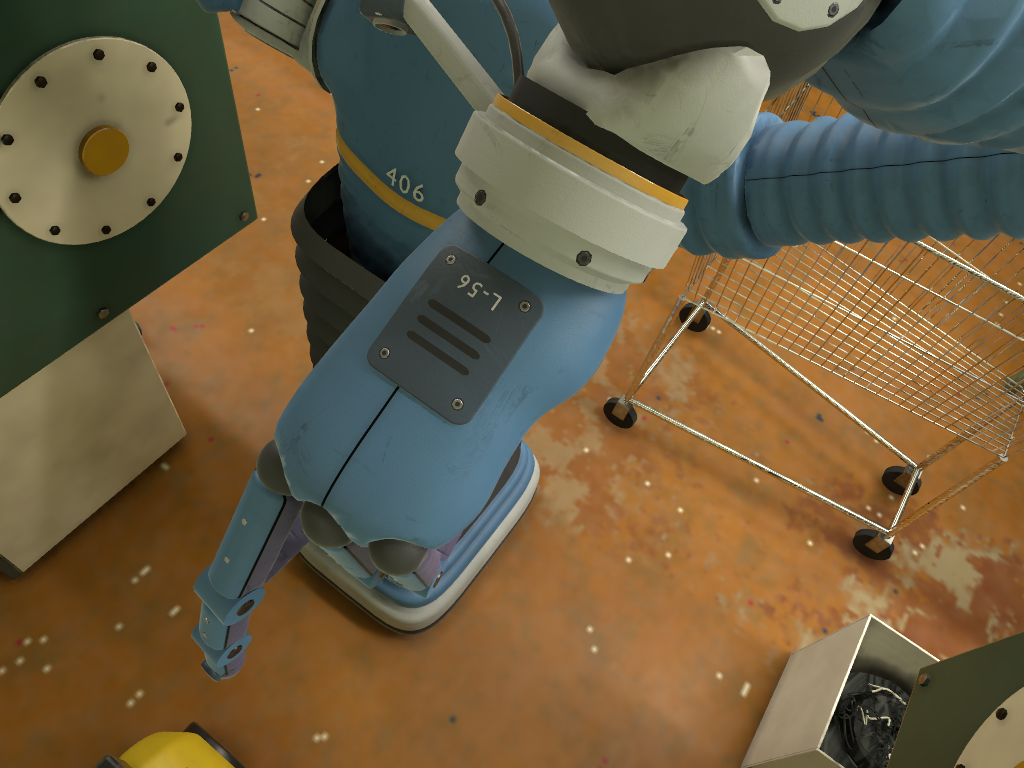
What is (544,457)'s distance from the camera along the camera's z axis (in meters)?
2.04

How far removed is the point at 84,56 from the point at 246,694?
1.28 metres

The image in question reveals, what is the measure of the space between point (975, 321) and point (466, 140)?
2914 millimetres

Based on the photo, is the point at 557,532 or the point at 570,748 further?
the point at 557,532

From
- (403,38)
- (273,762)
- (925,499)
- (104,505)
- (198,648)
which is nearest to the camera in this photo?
(403,38)

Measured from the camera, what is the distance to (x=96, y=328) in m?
1.35

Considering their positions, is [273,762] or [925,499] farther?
[925,499]

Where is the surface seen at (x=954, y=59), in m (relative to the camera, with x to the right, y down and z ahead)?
(0.107, -0.079, 0.177)

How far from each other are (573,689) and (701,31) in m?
1.75

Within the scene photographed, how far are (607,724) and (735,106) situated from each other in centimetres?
174.7

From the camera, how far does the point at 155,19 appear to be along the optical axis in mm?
1096

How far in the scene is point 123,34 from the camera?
3.498 ft

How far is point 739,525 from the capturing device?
6.592 feet

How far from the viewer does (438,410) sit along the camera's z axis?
0.19 metres

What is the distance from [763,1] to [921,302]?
2.83m

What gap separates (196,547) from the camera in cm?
176.4

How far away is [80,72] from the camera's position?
1036 millimetres

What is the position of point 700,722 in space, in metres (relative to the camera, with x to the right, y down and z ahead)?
(0.442, 0.794, 1.714)

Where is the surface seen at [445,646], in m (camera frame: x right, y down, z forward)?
(-0.157, 0.619, 1.723)

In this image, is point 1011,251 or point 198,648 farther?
point 1011,251

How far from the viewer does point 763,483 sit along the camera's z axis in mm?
2094

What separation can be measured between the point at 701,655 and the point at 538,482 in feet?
1.95

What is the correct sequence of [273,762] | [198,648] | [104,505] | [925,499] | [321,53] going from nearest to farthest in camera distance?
[321,53] → [273,762] → [198,648] → [104,505] → [925,499]
